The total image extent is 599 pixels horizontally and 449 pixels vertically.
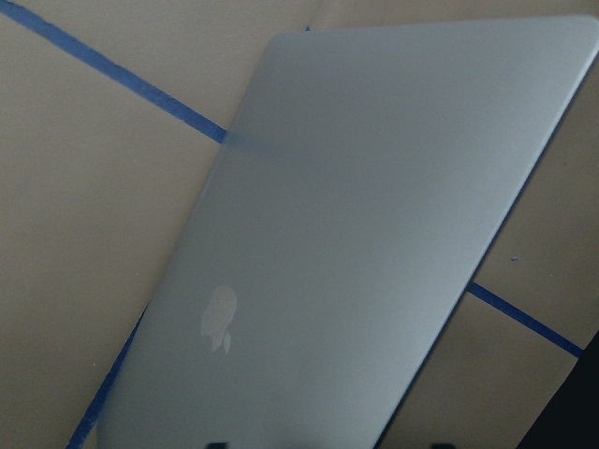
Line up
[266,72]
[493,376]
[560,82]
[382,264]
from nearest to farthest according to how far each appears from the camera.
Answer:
[560,82] < [382,264] < [266,72] < [493,376]

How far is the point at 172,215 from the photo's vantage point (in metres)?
0.292

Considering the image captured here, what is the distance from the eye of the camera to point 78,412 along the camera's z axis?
30.7 centimetres

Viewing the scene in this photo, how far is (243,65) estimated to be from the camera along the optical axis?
28.1cm

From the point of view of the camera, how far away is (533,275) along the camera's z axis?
15.38 inches

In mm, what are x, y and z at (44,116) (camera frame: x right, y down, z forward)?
(-152, -66, 258)

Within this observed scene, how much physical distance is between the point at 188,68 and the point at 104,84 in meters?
0.051

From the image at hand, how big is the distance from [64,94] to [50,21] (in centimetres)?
4.0

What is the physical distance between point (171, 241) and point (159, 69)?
0.363 feet

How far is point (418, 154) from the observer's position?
0.143 metres

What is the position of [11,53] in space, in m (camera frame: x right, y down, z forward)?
(-0.164, -0.099, 0.246)

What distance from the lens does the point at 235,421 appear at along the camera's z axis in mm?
171

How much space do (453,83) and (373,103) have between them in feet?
0.117

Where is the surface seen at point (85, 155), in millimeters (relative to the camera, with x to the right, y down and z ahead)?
(-133, -44, 269)

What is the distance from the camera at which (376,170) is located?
0.511 feet

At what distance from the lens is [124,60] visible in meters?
0.262

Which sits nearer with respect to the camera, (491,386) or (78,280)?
(78,280)

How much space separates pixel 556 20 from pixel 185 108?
0.698ft

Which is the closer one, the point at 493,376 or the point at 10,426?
the point at 10,426

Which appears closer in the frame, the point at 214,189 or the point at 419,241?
the point at 419,241

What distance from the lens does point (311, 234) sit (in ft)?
0.567

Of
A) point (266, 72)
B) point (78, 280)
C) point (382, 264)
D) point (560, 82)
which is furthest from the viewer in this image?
point (78, 280)

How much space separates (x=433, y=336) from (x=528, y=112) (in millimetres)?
66
